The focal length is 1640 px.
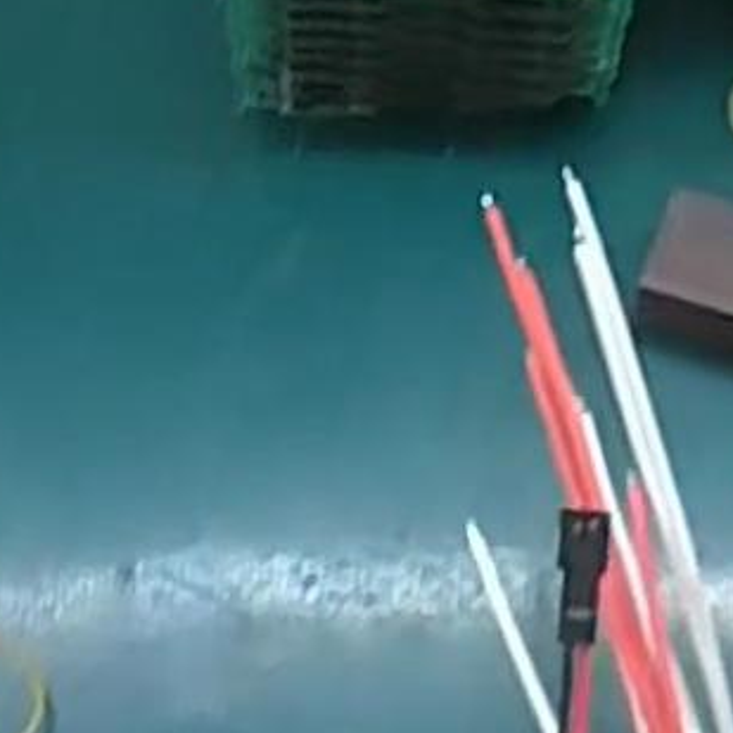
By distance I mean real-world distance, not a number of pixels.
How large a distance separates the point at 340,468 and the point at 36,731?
0.080 meters

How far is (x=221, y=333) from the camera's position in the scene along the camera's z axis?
38.3cm

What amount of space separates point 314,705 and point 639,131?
0.154 m

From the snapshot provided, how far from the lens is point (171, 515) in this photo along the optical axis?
1.190 ft

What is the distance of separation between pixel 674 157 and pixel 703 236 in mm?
41

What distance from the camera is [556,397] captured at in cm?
28.4

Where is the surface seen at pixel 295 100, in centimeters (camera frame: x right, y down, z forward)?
(-1.8, -6.5, 40.2)

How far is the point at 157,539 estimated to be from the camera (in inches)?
14.15

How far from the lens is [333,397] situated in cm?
37.2

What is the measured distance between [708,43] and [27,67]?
172 millimetres

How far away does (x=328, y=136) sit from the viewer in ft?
1.313

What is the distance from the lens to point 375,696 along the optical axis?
33.9cm

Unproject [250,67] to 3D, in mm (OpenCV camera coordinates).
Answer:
(-29, -73, 402)

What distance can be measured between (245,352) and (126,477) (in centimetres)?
3.9

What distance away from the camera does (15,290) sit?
390 millimetres

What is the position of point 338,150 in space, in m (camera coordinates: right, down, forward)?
(-0.007, -0.053, 0.399)

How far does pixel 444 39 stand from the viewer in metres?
0.368

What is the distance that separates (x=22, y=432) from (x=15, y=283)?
38 mm
